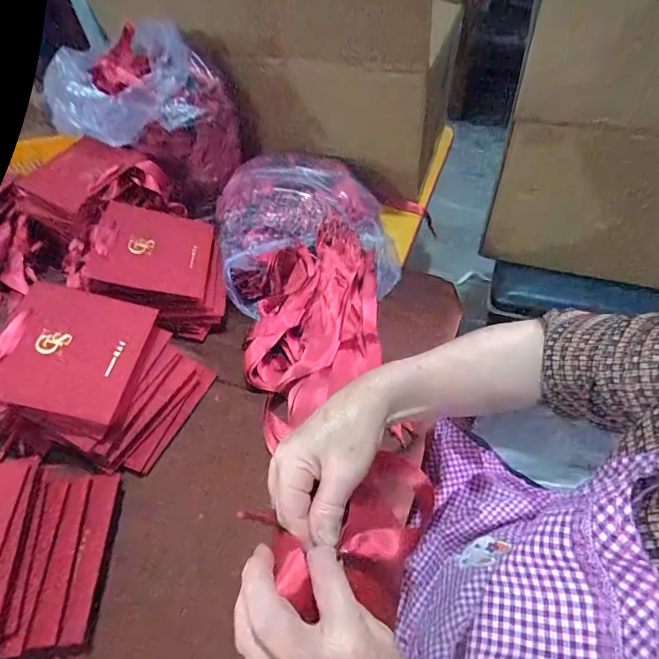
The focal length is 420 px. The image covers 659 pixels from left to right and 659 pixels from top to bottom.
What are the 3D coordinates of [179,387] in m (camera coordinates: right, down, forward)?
(-0.181, 0.070, 0.512)

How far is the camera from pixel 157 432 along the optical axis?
489 mm

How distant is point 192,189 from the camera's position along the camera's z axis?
0.736m

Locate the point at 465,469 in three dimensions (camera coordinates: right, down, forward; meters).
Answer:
(0.149, 0.154, 0.465)

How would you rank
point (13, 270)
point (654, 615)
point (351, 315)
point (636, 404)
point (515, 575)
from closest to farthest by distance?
point (654, 615), point (515, 575), point (636, 404), point (351, 315), point (13, 270)

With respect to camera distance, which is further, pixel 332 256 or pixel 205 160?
pixel 205 160

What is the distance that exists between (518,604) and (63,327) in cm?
48.4

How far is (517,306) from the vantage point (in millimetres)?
695

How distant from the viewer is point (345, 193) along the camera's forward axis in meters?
0.661

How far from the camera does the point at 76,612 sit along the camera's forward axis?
0.376 metres

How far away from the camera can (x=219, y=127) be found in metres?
0.720

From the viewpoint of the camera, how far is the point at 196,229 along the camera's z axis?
0.600 metres

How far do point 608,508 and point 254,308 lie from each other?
0.475m

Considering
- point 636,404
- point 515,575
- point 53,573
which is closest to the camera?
point 515,575

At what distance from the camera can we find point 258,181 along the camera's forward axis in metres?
0.652

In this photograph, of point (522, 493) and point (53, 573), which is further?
point (522, 493)

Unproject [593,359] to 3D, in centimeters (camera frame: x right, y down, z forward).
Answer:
(20.4, 2.3, 32.8)

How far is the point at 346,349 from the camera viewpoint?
0.543 m

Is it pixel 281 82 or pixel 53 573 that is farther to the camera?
pixel 281 82

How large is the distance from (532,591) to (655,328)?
0.194 meters

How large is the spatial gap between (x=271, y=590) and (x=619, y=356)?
0.280 meters

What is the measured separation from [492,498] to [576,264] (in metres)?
0.424

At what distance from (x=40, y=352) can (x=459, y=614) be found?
0.476m
